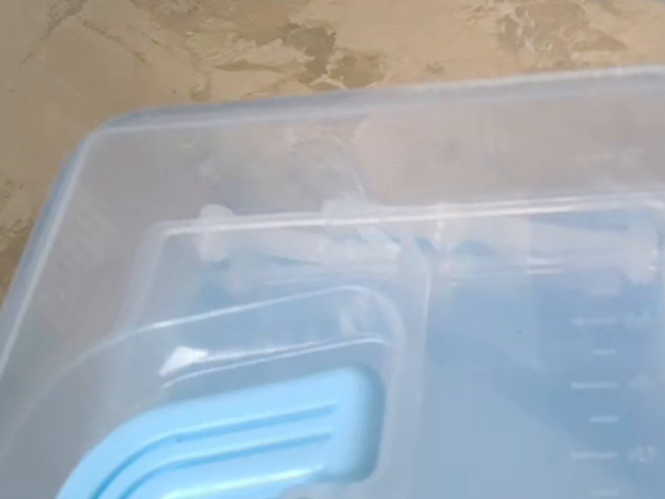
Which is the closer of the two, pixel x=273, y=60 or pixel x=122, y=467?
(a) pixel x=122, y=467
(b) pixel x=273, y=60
(a)

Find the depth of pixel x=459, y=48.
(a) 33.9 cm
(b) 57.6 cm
(a)

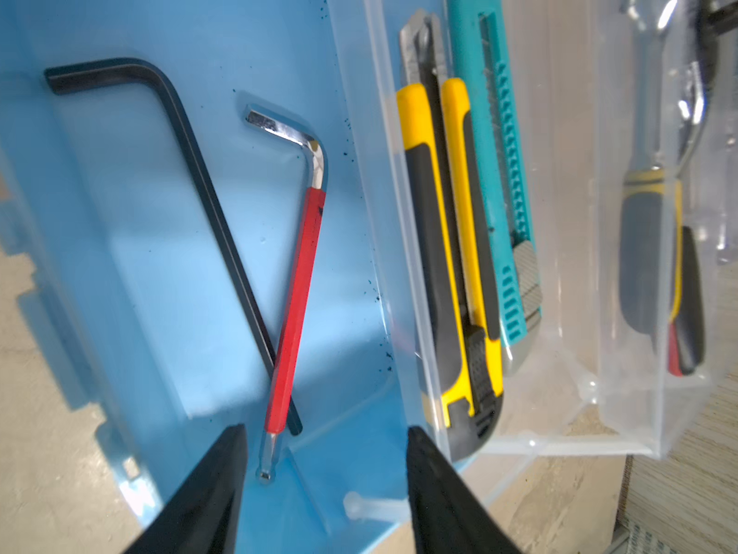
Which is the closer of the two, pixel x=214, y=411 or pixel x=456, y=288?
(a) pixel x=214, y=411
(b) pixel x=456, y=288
(b)

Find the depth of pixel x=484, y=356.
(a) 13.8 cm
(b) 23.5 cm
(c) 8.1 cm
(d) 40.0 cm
(a)

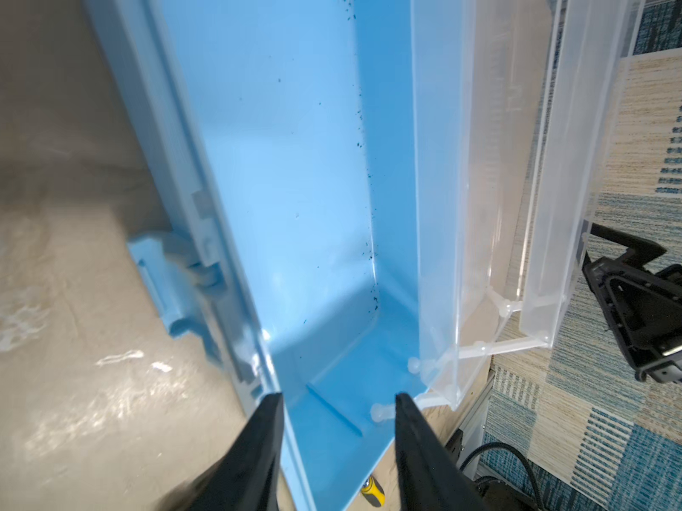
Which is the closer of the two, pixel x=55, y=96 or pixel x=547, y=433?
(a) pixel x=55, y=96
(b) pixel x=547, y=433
(a)

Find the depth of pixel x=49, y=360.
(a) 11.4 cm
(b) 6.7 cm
(a)

